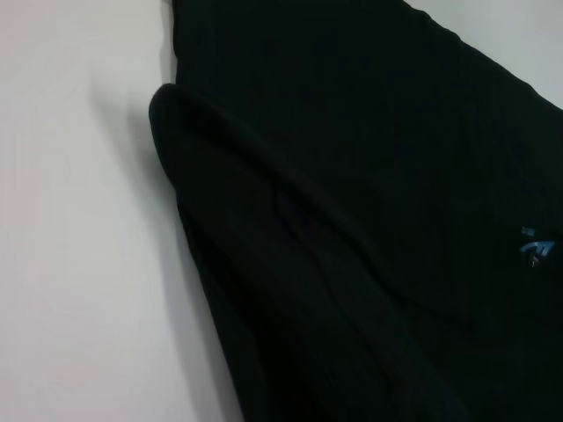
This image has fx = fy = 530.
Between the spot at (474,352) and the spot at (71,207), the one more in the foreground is the spot at (71,207).
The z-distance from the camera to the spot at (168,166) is 8.8 inches.
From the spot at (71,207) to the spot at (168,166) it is 1.7 inches.
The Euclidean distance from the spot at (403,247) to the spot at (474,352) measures 2.7 inches.
